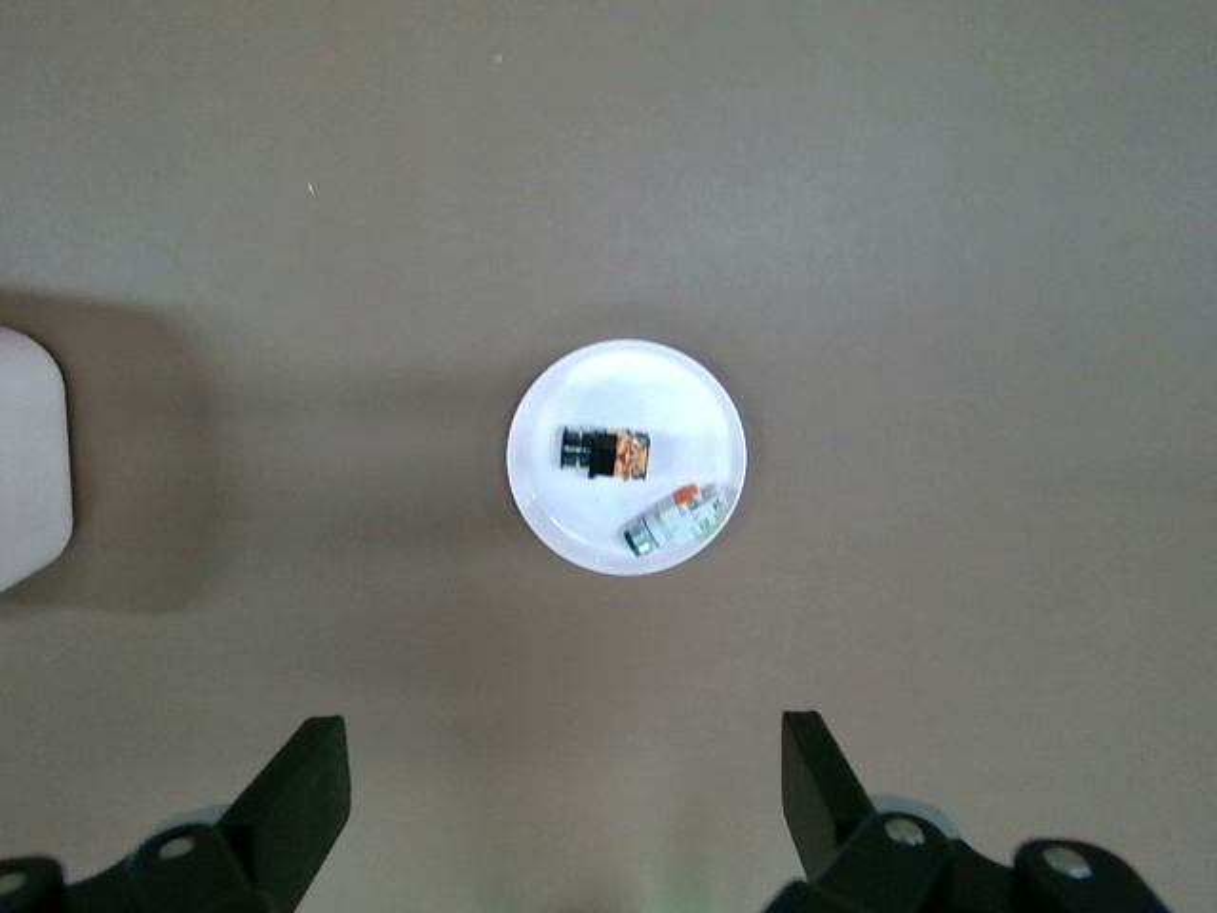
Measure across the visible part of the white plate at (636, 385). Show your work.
Actual size ≈ 18.6 cm
Opposite edges: (542, 541), (710, 373)
Size in pixels = √((710 - 542)² + (541 - 373)²) = 238 px
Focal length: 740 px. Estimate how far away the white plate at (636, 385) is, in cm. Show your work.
Depth = focal length × actual size / size in pixels = 740 × 18.6 / 238 = 57.8 cm
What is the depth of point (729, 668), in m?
0.623
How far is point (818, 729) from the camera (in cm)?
13.9
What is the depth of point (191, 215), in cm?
55.0
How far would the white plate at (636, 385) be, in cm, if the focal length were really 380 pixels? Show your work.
Depth = focal length × actual size / size in pixels = 380 × 18.6 / 238 = 29.7 cm
